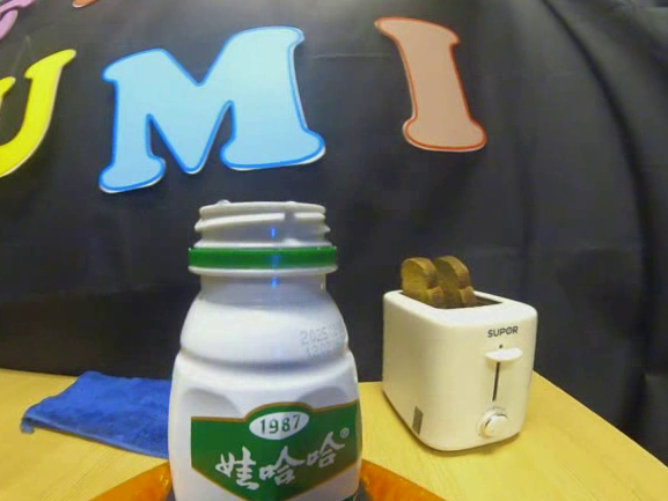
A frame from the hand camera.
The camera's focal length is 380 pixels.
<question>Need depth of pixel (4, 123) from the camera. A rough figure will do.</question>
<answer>The camera is 49 centimetres from pixel (4, 123).</answer>
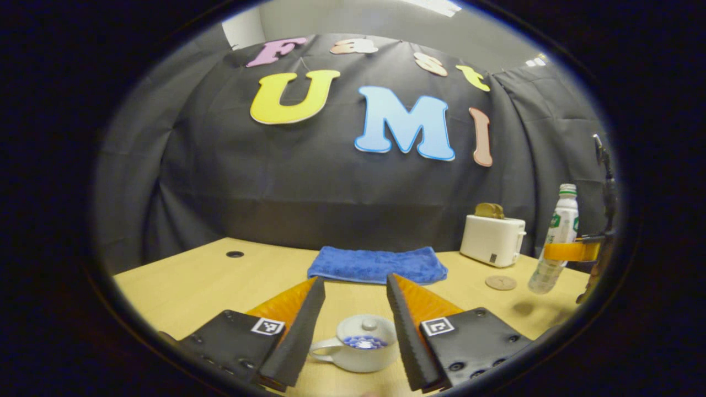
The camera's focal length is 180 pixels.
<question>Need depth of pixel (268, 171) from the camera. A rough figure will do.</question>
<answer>The camera is 55 centimetres from pixel (268, 171).</answer>
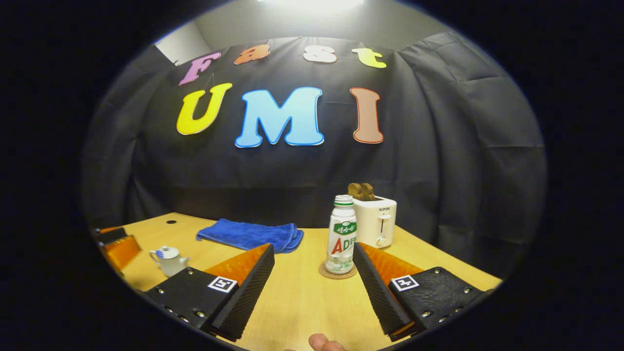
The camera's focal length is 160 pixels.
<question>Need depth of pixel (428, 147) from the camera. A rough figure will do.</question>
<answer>The camera is 58 centimetres from pixel (428, 147).</answer>
